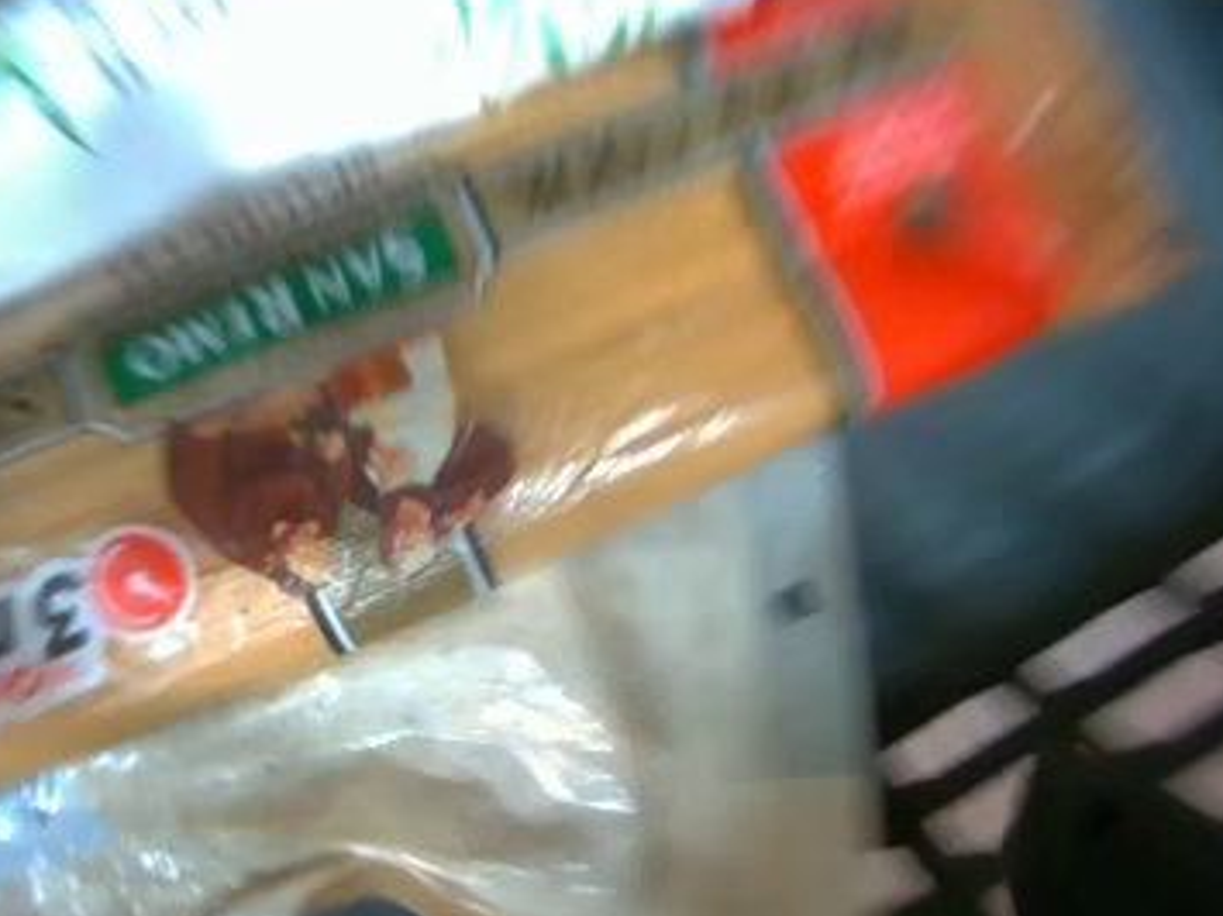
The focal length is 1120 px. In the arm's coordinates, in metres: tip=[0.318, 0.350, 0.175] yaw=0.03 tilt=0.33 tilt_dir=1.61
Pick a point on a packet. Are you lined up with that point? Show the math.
Packet: at (508, 325)
Spot straight below the gripper: (453, 519)
Gap right in the image ≈ 0.010 m
Gap up in the image ≈ 0.036 m
Image right, in the arm's axes = (cos(yaw), sin(yaw)) = (cos(0.03), sin(0.03)) = (1.000, 0.030)
Image up, in the arm's axes = (-sin(yaw), cos(yaw)) = (-0.030, 1.000)
Move = gap right × image right + gap up × image up = 0.010 × (1.000, 0.030) + 0.036 × (-0.030, 1.000) = (0.009, 0.036) m
Goal = tip + move = (0.318, 0.350) + (0.009, 0.036) = (0.327, 0.386) m
Distance to move = √(0.009² + 0.036²) = 0.037 m
Lined up (within 0.02 m)? 0.037 ≥ 0.02, so no
